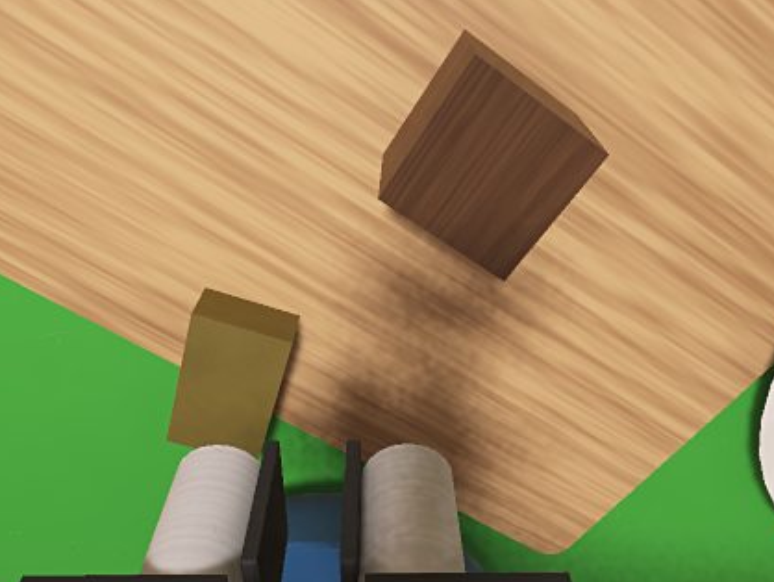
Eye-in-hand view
(1) How far apart sideways are the gripper tips and the block near (230, 373), and in what direction? In cm, please. Return JSON. Use signs: + is right.
Solution: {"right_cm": -5.5}
(2) Estimate the distance from the fingertips to the cube near (487, 158). In cm, please. Return JSON.
Solution: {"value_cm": 15.9}
(3) In the direction the gripper is pointing, how far off is the block near (230, 373)? In cm, please. Return JSON.
Solution: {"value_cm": 18.5}
(4) Right or left: which way to slide the gripper toward pixel (663, 468)? Return JSON.
Solution: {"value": "right"}
